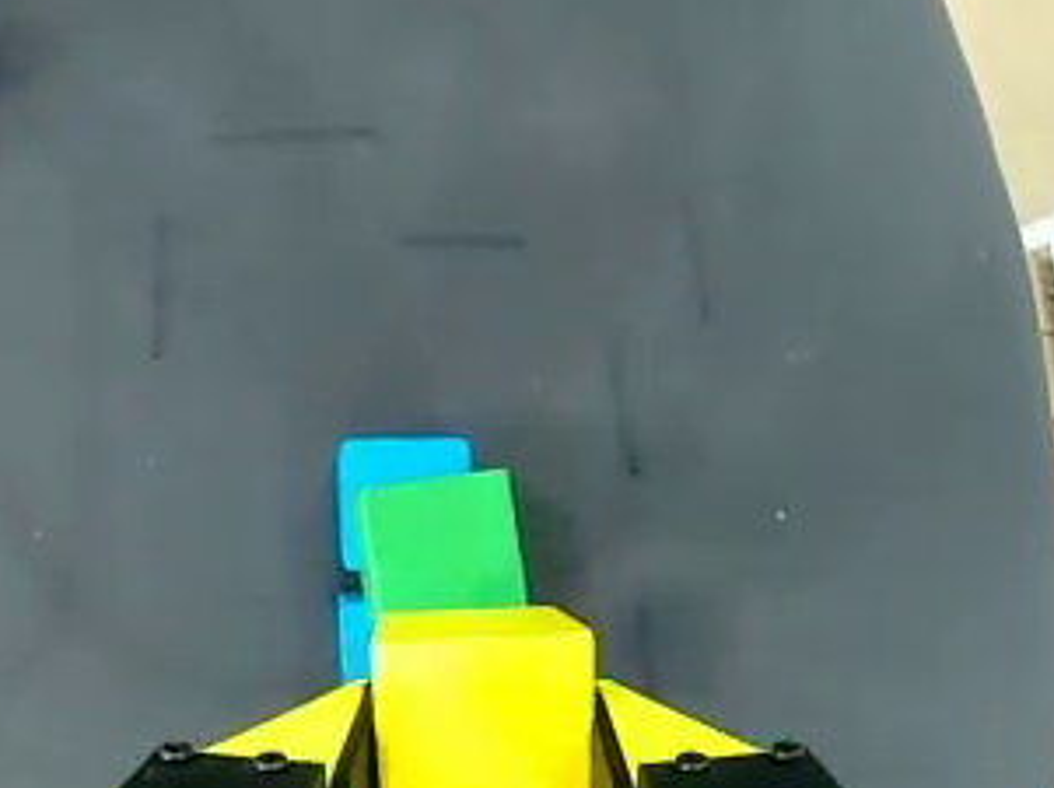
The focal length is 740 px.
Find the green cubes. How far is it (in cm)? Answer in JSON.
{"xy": [442, 541], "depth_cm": 13.9}
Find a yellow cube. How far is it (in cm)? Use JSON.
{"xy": [481, 723], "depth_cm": 9.7}
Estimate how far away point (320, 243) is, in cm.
20.1
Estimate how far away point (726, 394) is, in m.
0.22
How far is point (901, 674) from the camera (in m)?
0.23
